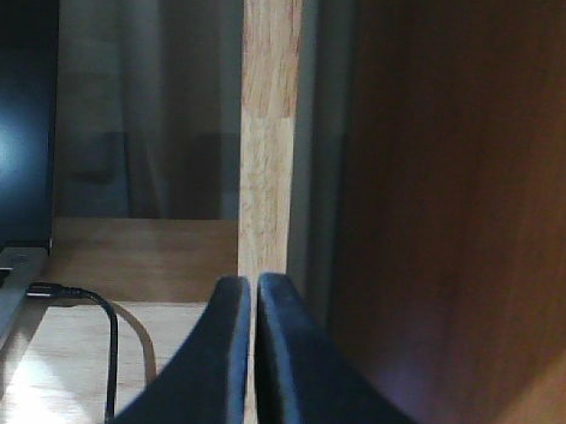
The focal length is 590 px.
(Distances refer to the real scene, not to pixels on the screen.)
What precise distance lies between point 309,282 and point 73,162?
0.33 metres

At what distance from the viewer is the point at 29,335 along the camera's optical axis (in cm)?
37.7

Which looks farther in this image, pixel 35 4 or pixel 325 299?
pixel 325 299

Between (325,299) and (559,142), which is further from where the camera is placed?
(325,299)

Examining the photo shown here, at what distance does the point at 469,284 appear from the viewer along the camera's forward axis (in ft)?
1.40

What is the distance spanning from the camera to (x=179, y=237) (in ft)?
1.72

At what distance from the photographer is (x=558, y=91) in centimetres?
33.2

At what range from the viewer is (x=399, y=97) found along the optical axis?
0.56m

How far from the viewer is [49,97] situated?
1.538 ft

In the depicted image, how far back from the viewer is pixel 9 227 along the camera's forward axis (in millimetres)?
472

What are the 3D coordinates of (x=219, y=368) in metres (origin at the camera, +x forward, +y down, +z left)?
(0.079, 0.020, 0.008)

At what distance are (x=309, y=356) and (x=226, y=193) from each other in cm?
57.6

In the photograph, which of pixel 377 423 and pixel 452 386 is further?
pixel 452 386

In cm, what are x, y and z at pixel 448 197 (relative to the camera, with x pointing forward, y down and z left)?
(45.7, -1.1, -12.4)

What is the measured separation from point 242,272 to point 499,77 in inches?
9.62

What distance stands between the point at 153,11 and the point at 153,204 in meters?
0.20

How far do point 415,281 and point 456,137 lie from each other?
5.62 inches

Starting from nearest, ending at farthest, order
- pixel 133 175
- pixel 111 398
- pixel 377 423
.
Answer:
pixel 377 423, pixel 111 398, pixel 133 175

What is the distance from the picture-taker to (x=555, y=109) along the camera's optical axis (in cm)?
33.4

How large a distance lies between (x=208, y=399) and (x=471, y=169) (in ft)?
1.25

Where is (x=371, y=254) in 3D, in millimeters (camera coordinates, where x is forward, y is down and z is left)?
(659, 45, -96)

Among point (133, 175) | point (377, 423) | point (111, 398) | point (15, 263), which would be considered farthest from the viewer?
point (133, 175)

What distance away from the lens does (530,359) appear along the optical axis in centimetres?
36.9
